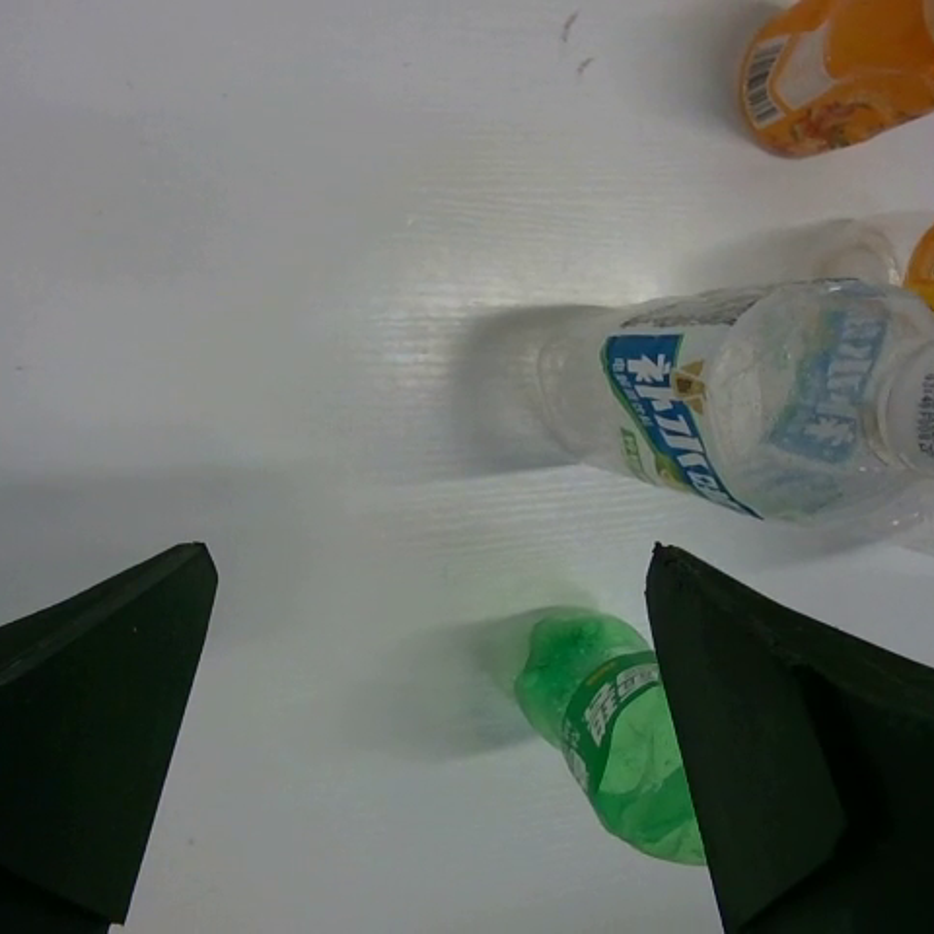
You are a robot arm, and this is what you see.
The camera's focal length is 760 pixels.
Taking the green bottle at column 590, row 691 as reference, does the white-capped bottle at column 814, row 403 lie to the right or left of it in the picture? Right.
Reply with right or left: which side of the green bottle at column 590, row 691 is the orange bottle at column 835, row 72 on in the image? Right.
Seen from the camera, does the white-capped bottle at column 814, row 403 appear closer or farther than the green bottle at column 590, row 691? Closer.
If a person carried the white-capped bottle at column 814, row 403 to the orange bottle at column 835, row 72, would they be moving it farther from the camera or closer to the camera? Farther.
